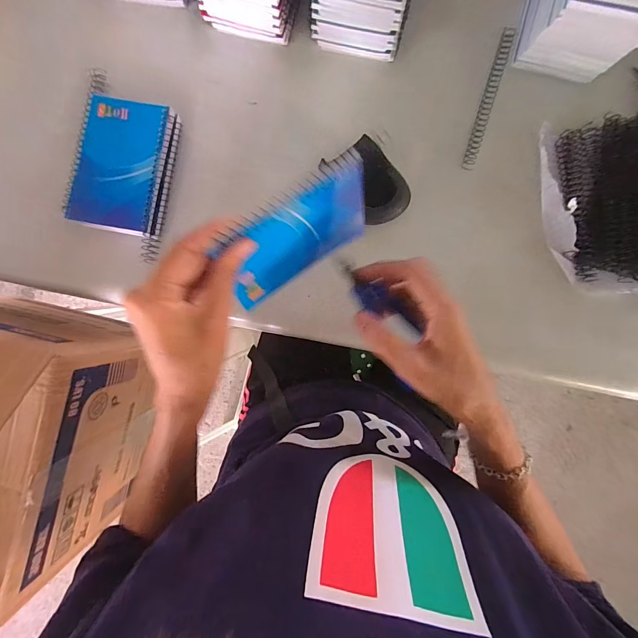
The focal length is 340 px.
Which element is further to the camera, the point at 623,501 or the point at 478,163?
the point at 623,501

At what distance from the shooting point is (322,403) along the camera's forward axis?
436 millimetres

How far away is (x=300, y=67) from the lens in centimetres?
36.6

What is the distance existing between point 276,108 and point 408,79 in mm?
144

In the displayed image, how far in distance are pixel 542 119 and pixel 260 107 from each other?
29.3cm

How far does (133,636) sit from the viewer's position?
0.547ft

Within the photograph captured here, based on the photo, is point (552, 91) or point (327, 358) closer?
point (552, 91)

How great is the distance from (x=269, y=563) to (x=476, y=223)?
0.343 m

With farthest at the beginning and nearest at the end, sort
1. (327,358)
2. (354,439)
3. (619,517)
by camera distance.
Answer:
(619,517) > (327,358) > (354,439)

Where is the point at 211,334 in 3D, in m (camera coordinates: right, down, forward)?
(-0.075, 0.011, 0.240)

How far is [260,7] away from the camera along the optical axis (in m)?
0.333

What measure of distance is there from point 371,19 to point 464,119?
13.2 centimetres

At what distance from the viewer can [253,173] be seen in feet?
1.193

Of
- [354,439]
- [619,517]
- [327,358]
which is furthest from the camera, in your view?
[619,517]

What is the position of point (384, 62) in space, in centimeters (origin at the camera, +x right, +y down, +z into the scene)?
(7.0, -27.2, 36.4)

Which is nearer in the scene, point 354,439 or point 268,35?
point 354,439

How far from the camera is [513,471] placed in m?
0.266

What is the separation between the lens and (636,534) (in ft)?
3.581

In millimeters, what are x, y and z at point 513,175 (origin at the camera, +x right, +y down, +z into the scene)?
(201, -148, 353)

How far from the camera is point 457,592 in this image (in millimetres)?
194

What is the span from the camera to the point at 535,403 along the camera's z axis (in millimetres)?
1139

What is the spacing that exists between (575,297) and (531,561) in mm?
253

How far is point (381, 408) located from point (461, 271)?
197 mm
